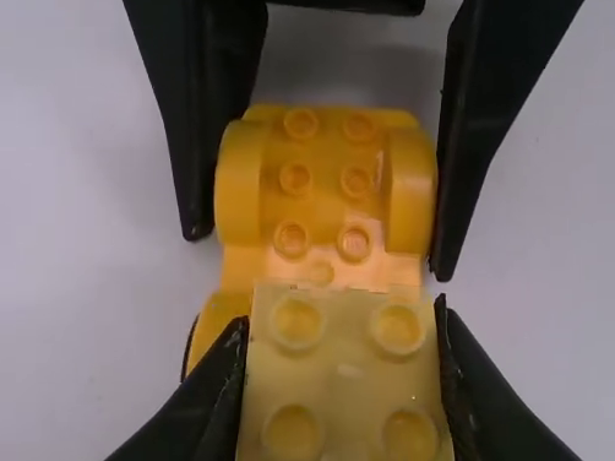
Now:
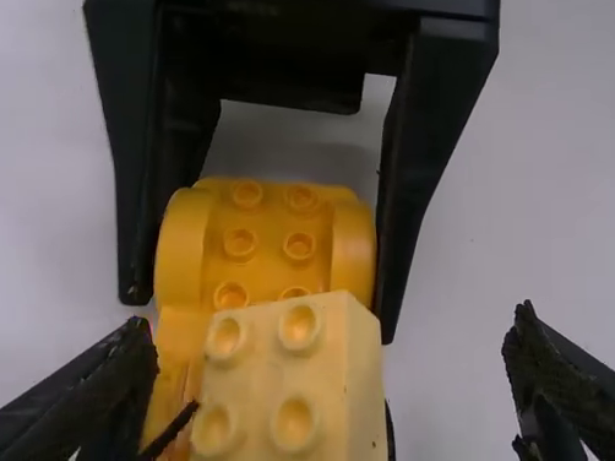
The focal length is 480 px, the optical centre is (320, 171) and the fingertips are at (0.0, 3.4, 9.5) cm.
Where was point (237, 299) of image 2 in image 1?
[296, 237]
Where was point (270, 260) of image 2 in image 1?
[327, 197]
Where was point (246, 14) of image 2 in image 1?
out of view
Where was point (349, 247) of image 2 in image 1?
[409, 186]
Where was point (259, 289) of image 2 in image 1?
[318, 227]
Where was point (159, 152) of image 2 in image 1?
[204, 88]
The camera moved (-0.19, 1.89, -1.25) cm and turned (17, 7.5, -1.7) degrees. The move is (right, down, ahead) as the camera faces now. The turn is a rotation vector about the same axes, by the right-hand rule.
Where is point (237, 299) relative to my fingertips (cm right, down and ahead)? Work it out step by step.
Same point in image 1: (296, 237)
Lens distortion: small
With the camera's turn undone = (296, 237) rotated by (-17, -7.5, 1.7) degrees = (222, 394)
Shift in y = 394 − 299 = 95 px
Pixels from centre = 394 − 171 = 223 px
Depth = (focal length × move down − pixels from centre × move ahead) ÷ shift = (480 × 1.89 − 223 × (-1.25)) ÷ 95 = (907.2 − (-278.75)) ÷ 95 = 1185.95 ÷ 95 = 12.5 cm
Right of the camera = (x − centre x) × depth ÷ focal length = (237 − 320) × 12.5 ÷ 480 = -2.2 cm
Down from the camera = (y − centre y) × depth ÷ focal length = (299 − 171) × 12.5 ÷ 480 = 3.3 cm
Offset = (right, down, depth) − fingertips = (-2.2, 3.3, 12.5) − (0.0, 3.4, 9.5) = (-2.2, -0.1, 3.0) cm
Between the fingers? no
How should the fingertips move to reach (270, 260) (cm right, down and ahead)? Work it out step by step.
Same point in image 1: (327, 197)
Lens distortion: small
With the camera's turn undone = (327, 197) rotated by (-17, -7.5, 1.7) degrees = (259, 347)
Shift in y = 347 − 260 = 87 px
Pixels from centre = 347 − 171 = 176 px
Depth = (focal length × move down − pixels from centre × move ahead) ÷ shift = (480 × 1.89 − 176 × (-1.25)) ÷ 87 = (907.2 − (-220)) ÷ 87 = 1127.2 ÷ 87 = 13.0 cm
Right of the camera = (x − centre x) × depth ÷ focal length = (270 − 320) × 13.0 ÷ 480 = -1.4 cm
Down from the camera = (y − centre y) × depth ÷ focal length = (260 − 171) × 13.0 ÷ 480 = 2.4 cm
Offset = (right, down, depth) − fingertips = (-1.4, 2.4, 13.0) − (0.0, 3.4, 9.5) = (-1.4, -1.0, 3.5) cm
Between the fingers? no
